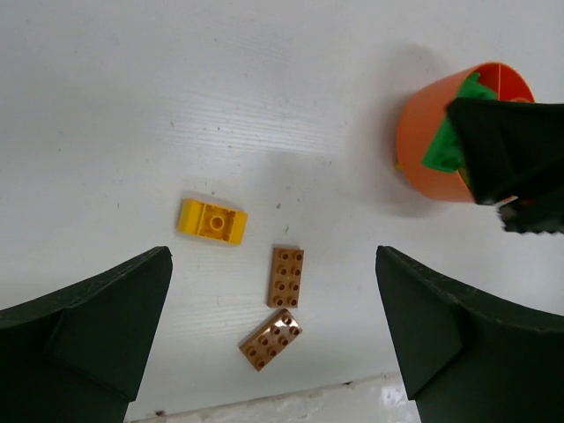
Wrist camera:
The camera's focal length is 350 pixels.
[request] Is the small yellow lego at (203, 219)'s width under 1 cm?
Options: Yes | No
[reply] No
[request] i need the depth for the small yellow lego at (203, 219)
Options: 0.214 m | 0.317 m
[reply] 0.317 m
